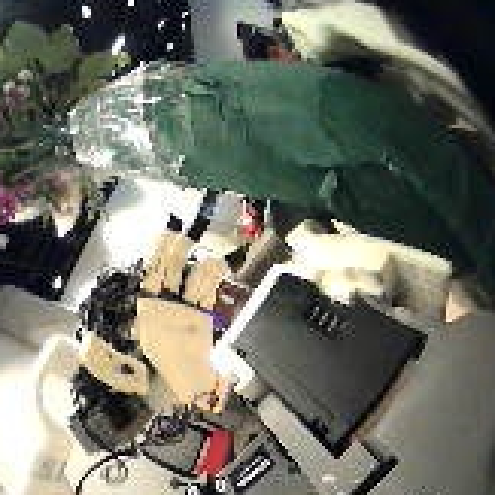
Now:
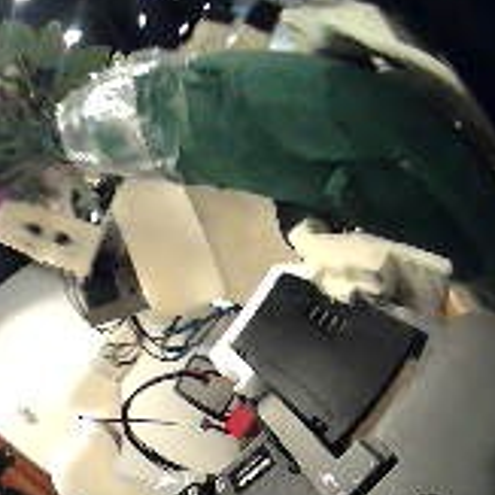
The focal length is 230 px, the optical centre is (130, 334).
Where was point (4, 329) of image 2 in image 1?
out of view
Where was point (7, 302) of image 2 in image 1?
out of view
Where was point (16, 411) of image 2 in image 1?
out of view
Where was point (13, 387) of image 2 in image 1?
out of view
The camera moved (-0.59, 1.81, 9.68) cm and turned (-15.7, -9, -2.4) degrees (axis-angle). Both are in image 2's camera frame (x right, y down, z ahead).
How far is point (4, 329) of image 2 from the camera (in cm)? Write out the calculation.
Same point in image 1: out of view, so can't triangulate
Estimated depth ≈ 232.1 cm
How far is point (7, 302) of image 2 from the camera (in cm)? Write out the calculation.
Same point in image 1: out of view, so can't triangulate
Estimated depth ≈ 255.6 cm
